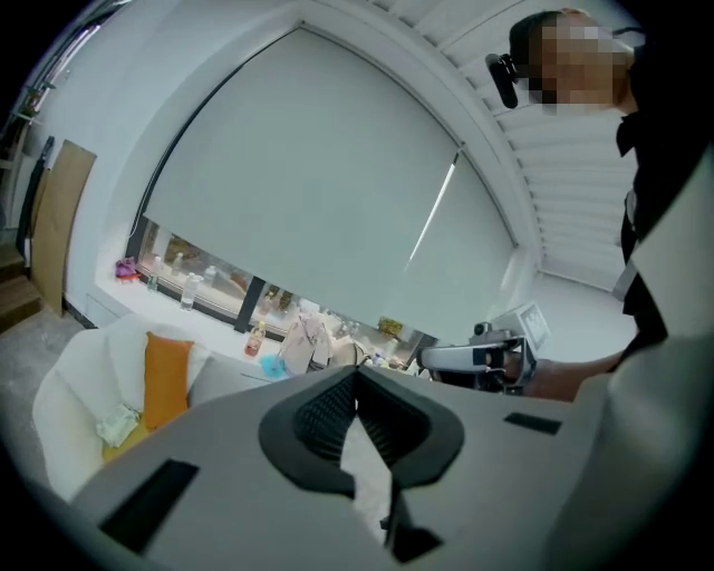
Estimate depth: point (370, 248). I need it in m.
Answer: The z-distance from the camera to point (370, 248) is 1.088 m.
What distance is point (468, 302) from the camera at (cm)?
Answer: From where the picture was taken, point (468, 302) is about 165.4 cm away.
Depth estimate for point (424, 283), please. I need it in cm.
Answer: In this image, the depth of point (424, 283) is roughly 134.0 cm.
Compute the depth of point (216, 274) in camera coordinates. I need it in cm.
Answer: The camera sees point (216, 274) at a depth of 103.1 cm.
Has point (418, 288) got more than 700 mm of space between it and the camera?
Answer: yep
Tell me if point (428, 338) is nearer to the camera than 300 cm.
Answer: yep
